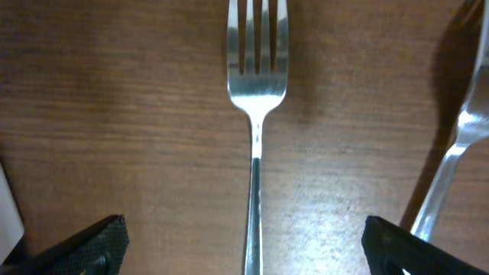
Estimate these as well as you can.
**Question:** If this photo were rotated 90 degrees counterclockwise, would the fork located at (257, 90) end up above or below the metal utensil located at (472, 121)?
**Answer:** Below

**Question:** To correct an aim that landed on the metal utensil located at (472, 121) when the fork located at (257, 90) was the target, which way in the image should it move, left or right?
**Answer:** Left

